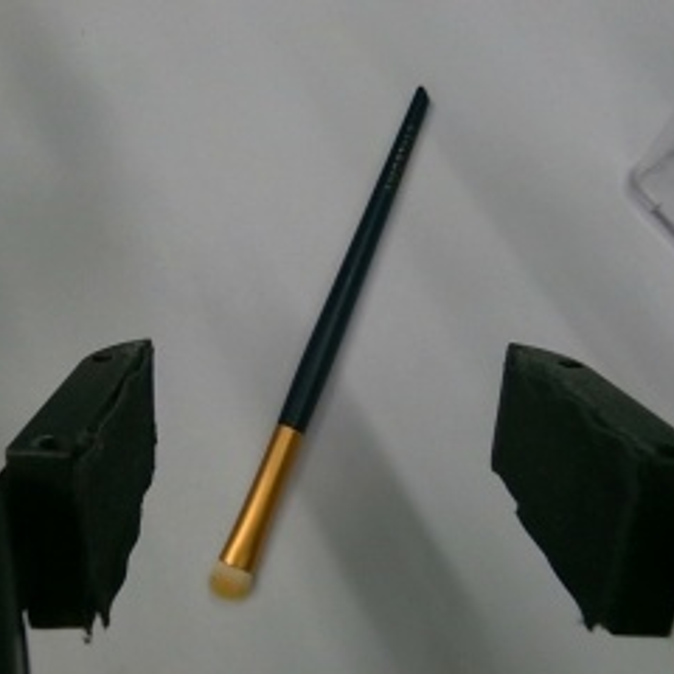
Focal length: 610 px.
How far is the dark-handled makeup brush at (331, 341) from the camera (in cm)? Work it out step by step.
Physical size ≈ 15.0 cm
Edge pixels: (225, 595), (429, 108)
Apparent size = √((429 - 225)² + (595 - 108)²) = 528 px
Depth = focal length · physical size / apparent size = 610 · 15.0 / 528 = 17.3 cm
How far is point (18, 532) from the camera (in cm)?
6.8
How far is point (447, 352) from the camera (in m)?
0.16
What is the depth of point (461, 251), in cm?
16.9
